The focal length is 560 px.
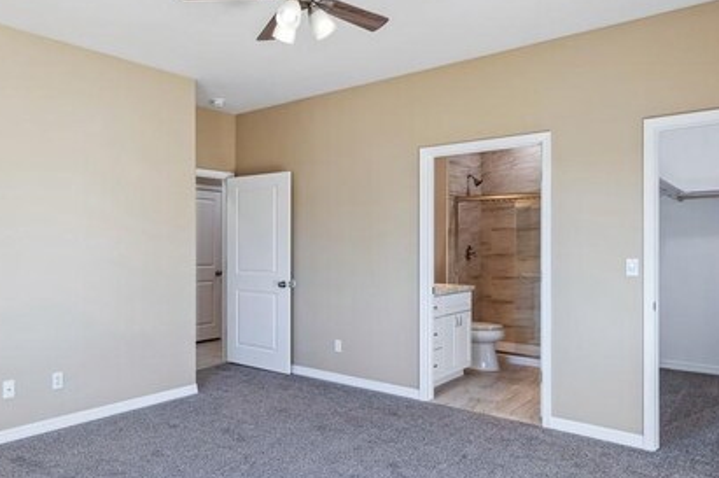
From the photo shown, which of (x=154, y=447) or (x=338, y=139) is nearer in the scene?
(x=154, y=447)

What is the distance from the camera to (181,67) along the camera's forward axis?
14.3ft

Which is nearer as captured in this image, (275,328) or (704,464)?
(704,464)

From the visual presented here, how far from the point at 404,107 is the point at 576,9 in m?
1.59

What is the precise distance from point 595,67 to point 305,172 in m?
2.65

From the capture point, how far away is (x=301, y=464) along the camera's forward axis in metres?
3.23

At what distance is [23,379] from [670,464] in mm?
4038

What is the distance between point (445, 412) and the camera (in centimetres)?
434

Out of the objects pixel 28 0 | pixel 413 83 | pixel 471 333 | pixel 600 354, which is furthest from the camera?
pixel 471 333

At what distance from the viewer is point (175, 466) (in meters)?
3.14

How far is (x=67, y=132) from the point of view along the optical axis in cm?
380

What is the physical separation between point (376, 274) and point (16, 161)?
2.92 metres

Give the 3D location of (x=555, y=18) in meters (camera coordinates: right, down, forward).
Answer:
(1.22, -1.39, 3.64)

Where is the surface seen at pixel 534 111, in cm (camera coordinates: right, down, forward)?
(123, -91, 412)

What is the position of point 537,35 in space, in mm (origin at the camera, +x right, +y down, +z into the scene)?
(1203, -1388, 3936)

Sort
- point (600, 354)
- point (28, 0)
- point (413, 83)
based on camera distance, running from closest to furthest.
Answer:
1. point (28, 0)
2. point (600, 354)
3. point (413, 83)

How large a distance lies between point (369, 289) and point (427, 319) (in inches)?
24.1

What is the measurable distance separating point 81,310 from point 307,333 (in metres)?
2.17

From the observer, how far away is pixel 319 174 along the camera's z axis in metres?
5.31

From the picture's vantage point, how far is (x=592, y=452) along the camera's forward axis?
11.8 ft

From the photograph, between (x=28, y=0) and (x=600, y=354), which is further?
(x=600, y=354)

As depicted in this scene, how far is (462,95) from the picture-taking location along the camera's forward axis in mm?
4461

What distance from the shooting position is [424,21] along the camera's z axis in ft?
11.9
